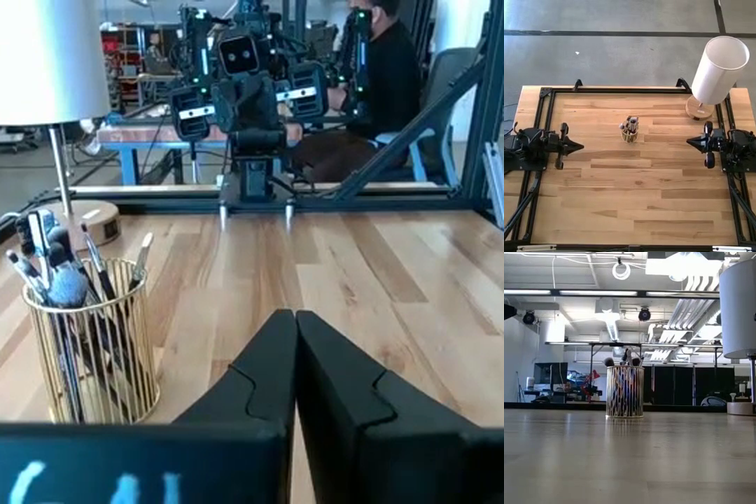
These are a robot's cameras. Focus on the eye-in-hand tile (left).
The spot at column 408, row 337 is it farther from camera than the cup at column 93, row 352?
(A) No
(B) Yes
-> B
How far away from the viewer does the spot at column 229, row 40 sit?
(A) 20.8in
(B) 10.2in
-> A
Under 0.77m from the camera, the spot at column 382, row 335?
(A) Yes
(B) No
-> A
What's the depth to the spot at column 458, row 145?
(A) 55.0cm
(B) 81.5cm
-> B
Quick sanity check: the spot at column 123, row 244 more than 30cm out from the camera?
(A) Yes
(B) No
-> A
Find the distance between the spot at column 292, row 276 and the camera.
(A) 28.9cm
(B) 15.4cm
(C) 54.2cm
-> C
